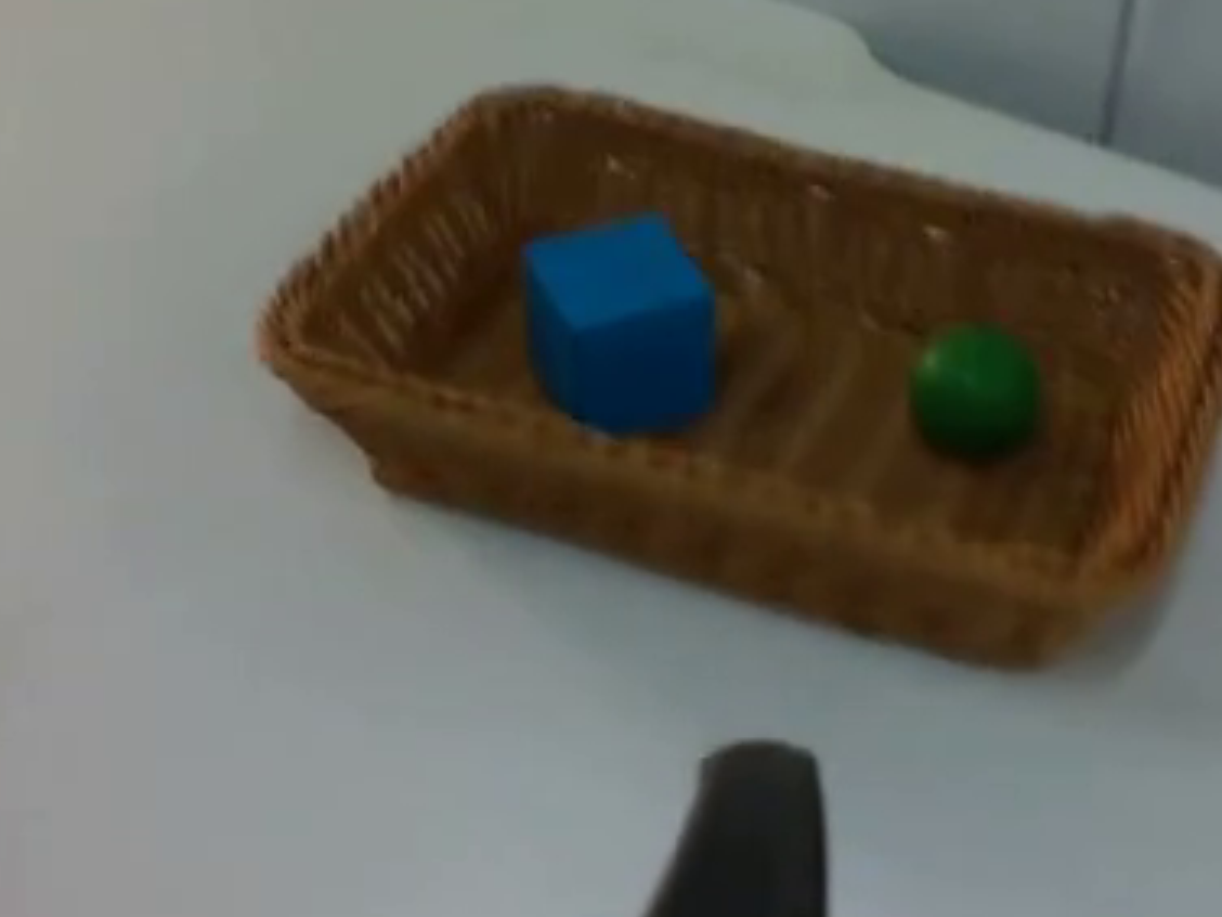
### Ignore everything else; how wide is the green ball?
Around 40 millimeters.

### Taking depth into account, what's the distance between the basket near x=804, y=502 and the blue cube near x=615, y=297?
Around 108 millimeters.

